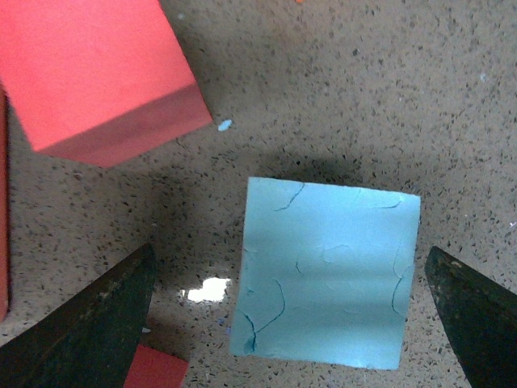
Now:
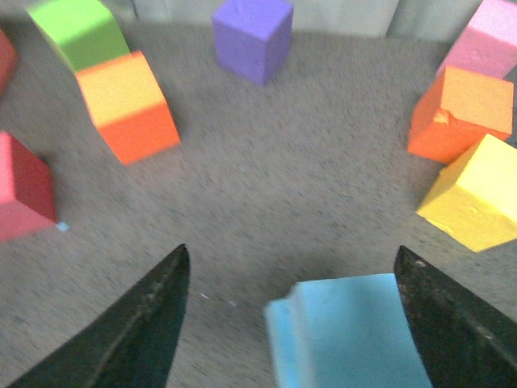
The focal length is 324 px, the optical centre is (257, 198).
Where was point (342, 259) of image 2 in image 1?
out of view
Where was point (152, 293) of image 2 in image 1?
on the gripper
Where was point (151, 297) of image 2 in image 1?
on the gripper
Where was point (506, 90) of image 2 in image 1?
out of view
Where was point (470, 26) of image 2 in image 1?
out of view
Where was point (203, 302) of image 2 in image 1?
[474, 235]
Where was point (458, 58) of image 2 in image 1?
out of view
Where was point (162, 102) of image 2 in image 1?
out of view
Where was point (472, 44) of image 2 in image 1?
out of view
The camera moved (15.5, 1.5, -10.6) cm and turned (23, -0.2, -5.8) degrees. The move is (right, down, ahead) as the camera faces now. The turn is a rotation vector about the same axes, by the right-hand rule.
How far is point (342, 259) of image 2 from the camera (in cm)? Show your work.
Same point in image 1: out of view, so can't triangulate
Depth ≈ 27.5 cm
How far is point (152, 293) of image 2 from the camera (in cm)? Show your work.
Same point in image 1: it moves with the camera, so can't triangulate
Depth ≈ 7.5 cm
